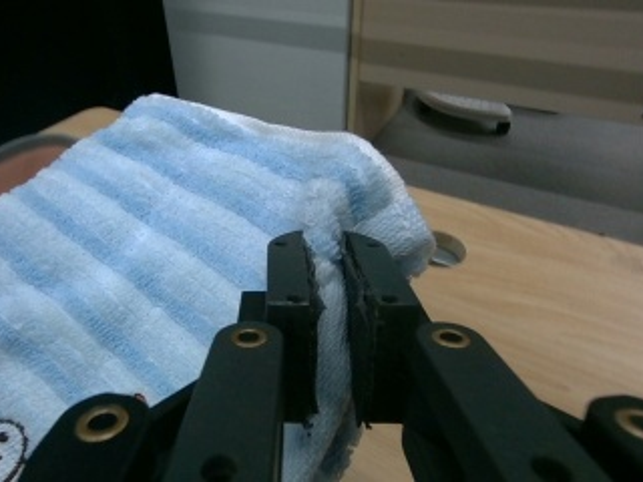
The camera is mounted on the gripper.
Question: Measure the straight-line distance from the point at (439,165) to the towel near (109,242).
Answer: 159 cm.

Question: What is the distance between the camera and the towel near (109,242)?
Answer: 13 cm.

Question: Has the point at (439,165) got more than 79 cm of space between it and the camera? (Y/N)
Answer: Y.

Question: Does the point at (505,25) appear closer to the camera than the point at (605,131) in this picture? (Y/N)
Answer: Y.

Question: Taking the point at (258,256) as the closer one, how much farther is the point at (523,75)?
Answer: 112 cm.

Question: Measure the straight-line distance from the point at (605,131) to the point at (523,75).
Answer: 81 cm.

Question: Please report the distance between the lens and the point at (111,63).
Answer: 144 cm.

